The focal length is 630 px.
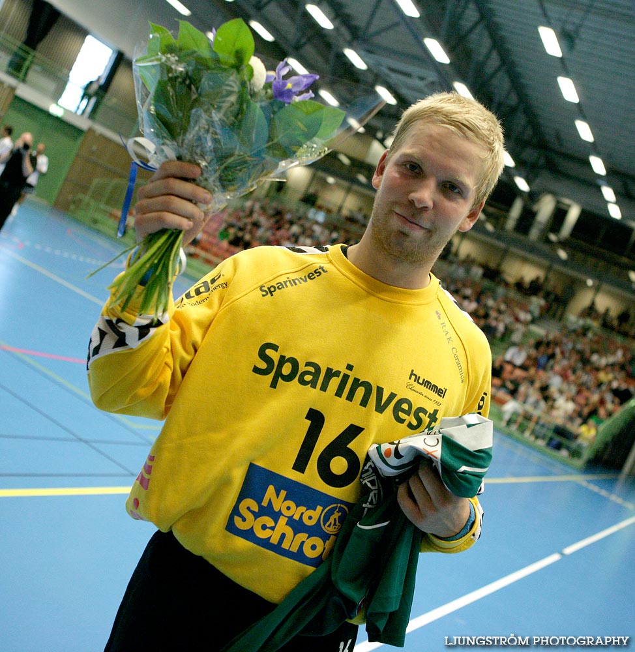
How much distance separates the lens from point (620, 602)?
6258 millimetres

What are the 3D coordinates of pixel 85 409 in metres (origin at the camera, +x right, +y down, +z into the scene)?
(-1.96, 0.70, 5.33)

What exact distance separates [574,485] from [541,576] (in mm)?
7439

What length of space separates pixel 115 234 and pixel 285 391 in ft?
69.8

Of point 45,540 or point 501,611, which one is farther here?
point 501,611

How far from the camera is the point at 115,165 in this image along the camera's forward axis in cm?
2478

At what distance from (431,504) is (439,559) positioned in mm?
4478

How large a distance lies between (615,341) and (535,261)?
555cm

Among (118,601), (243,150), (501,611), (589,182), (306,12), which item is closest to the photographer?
(243,150)

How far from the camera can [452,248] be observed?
28.3 metres

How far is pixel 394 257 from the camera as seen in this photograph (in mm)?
1612

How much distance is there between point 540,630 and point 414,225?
431 centimetres

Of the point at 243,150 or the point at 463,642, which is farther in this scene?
the point at 463,642

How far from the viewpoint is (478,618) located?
4.52 meters

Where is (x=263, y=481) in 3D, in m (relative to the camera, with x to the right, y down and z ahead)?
(-0.12, 0.36, 1.46)

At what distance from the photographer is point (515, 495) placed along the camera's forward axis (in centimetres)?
932

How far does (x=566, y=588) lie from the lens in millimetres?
5973

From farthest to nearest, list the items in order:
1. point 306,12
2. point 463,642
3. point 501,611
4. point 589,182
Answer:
point 589,182 > point 306,12 > point 501,611 > point 463,642

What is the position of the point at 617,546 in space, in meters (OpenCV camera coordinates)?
(4.15, 3.04, 8.76)

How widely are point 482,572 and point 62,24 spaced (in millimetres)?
23423

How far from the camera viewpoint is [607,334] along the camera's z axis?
78.1 feet

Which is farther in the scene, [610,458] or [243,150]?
[610,458]

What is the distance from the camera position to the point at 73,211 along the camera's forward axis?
928 inches
